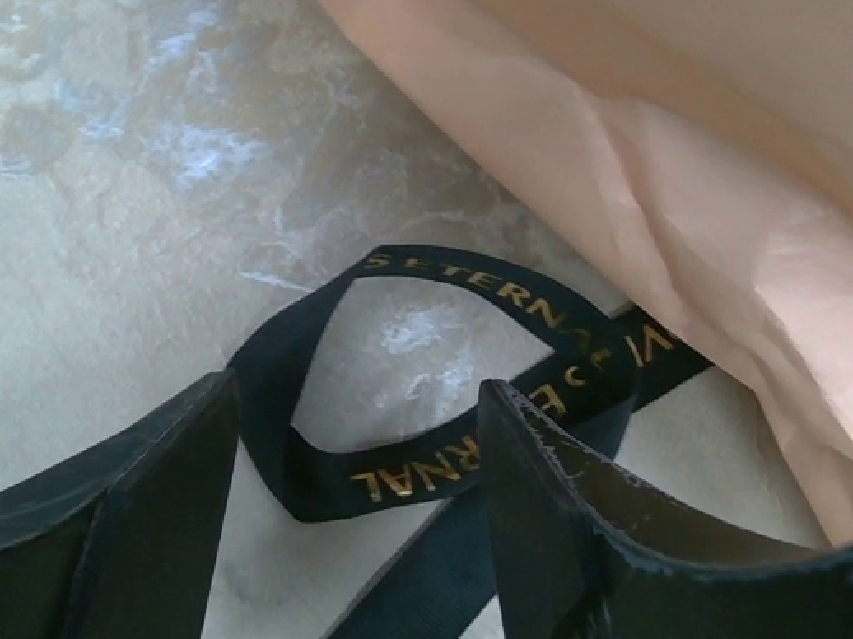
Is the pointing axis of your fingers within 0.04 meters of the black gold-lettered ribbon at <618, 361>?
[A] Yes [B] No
B

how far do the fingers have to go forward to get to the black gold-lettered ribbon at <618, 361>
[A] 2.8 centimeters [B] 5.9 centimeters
A

